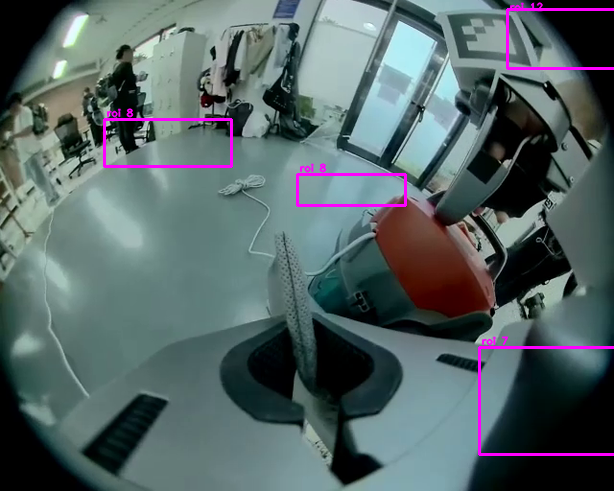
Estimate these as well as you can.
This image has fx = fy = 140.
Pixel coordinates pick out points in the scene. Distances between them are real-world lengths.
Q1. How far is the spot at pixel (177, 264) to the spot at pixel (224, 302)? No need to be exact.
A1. 0.2 metres

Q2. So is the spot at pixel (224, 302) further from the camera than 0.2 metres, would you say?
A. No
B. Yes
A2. B. Yes

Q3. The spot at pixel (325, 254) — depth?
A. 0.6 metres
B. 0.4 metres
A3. A. 0.6 metres

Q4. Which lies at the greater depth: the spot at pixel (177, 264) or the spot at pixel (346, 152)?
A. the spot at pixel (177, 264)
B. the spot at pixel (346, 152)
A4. B. the spot at pixel (346, 152)

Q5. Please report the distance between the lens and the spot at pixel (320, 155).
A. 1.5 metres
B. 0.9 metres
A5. A. 1.5 metres

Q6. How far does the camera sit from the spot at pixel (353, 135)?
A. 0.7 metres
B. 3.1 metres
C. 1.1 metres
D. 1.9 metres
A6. D. 1.9 metres

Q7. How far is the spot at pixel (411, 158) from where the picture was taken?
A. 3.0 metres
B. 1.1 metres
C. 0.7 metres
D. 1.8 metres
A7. D. 1.8 metres

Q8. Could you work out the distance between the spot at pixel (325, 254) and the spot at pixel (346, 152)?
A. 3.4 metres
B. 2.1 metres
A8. B. 2.1 metres

